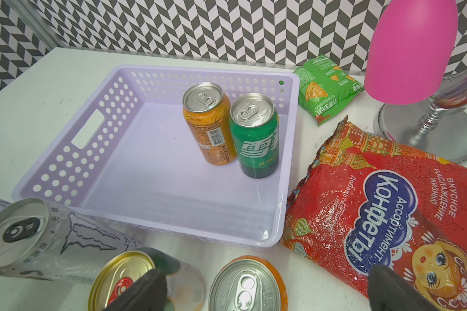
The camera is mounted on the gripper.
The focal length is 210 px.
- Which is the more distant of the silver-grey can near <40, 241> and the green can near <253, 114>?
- The green can.
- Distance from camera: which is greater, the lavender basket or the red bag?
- The lavender basket.
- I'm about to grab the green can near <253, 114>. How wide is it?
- 0.062 meters.
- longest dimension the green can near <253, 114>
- 0.120 meters.
